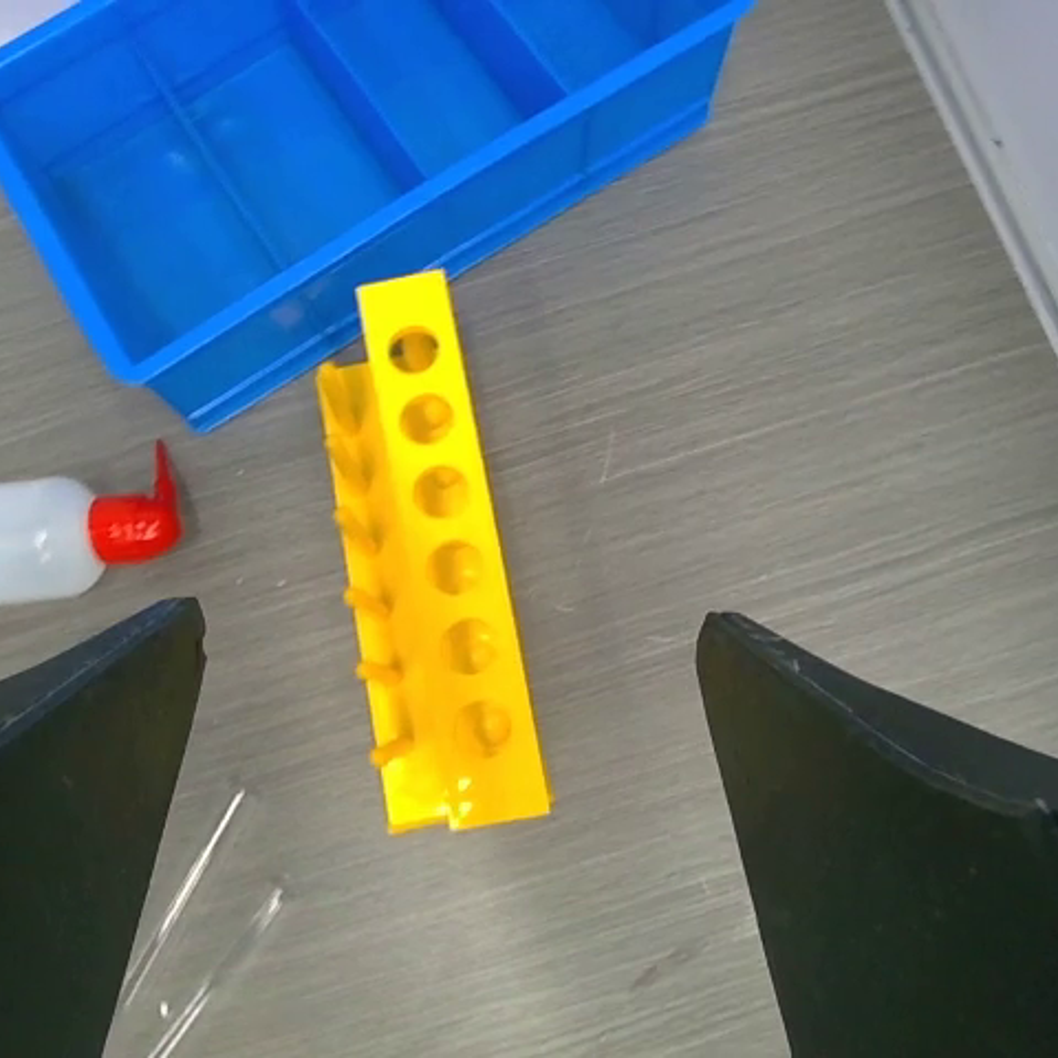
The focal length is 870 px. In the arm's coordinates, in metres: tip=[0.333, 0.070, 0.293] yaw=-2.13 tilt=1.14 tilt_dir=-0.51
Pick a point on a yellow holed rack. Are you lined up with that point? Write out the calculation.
Yellow holed rack: pixel (455, 754)
Where the gripper would land if it went straight down: (501, 701)
Error right in the image: about -0.017 m
Error up in the image: about -0.019 m
Image right, in the arm's axes = (cos(yaw), sin(yaw)) = (cos(-2.13), sin(-2.13)) = (-0.531, -0.848)
Image up, in the arm's axes = (-sin(yaw), cos(yaw)) = (0.848, -0.531)
Move = error right * image right + error up * image up = -0.017 * (-0.531, -0.848) + (-0.019) * (0.848, -0.531) = (-0.007, 0.025) m
Target = tip + move = (0.333, 0.070) + (-0.007, 0.025) = (0.326, 0.095) m
Length of the move = sqrt((-0.007)^2 + 0.025^2) = 0.026 m
Lined up (within 0.02 m)? 0.026 >= 0.02, so no
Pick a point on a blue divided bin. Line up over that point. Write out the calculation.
Blue divided bin: pixel (234, 192)
Where the gripper would land if it went straight down: (501, 701)
Error right in the image: about -0.142 m
Error up in the image: about 0.268 m
Image right, in the arm's axes = (cos(yaw), sin(yaw)) = (cos(-2.13), sin(-2.13)) = (-0.531, -0.848)
Image up, in the arm's axes = (-sin(yaw), cos(yaw)) = (0.848, -0.531)
Move = error right * image right + error up * image up = -0.142 * (-0.531, -0.848) + 0.268 * (0.848, -0.531) = (0.303, -0.022) m
Target = tip + move = (0.333, 0.070) + (0.303, -0.022) = (0.636, 0.048) m
Length of the move = sqrt(0.303^2 + (-0.022)^2) = 0.304 m
Lined up to begin with (within 0.02 m)? 0.304 >= 0.02, so no
